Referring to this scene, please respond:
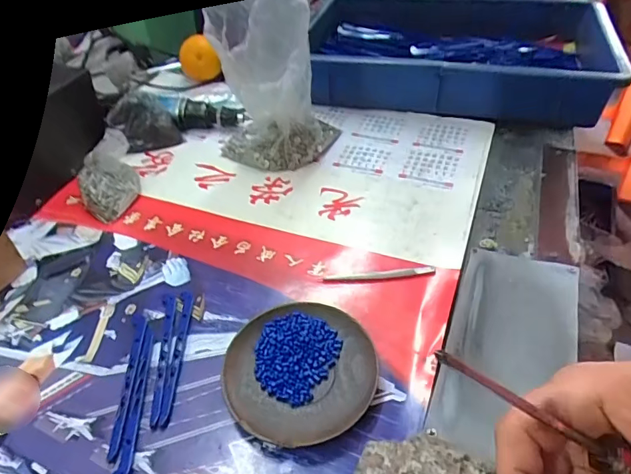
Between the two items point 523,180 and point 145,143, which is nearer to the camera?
point 523,180

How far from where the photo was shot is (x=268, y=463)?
0.312 metres

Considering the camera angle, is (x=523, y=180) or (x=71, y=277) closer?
(x=71, y=277)

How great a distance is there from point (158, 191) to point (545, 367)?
43.8 centimetres

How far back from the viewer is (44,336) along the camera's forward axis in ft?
1.307

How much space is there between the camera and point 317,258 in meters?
0.447

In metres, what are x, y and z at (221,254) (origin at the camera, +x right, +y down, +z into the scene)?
(-0.094, 0.018, 0.463)

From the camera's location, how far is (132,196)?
52.4cm

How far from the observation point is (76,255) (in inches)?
18.48

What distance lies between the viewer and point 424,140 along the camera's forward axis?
592mm

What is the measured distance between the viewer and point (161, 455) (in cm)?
32.1

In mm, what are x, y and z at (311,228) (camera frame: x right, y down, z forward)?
(-4, -9, 483)

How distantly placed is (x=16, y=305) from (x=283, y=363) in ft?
0.856

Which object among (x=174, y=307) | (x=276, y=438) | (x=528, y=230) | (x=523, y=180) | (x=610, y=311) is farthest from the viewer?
(x=610, y=311)

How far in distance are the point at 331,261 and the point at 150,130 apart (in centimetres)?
31.5

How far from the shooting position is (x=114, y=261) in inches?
18.10

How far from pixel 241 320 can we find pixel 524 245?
0.279 meters

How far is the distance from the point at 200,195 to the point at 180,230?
0.062m

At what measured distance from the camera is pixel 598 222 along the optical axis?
1438 mm

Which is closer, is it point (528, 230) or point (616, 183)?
point (528, 230)

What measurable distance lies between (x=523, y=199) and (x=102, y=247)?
449mm

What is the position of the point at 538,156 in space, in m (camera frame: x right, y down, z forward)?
(0.270, -0.098, 0.558)

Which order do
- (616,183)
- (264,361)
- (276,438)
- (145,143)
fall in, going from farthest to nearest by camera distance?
(616,183) > (145,143) > (264,361) > (276,438)
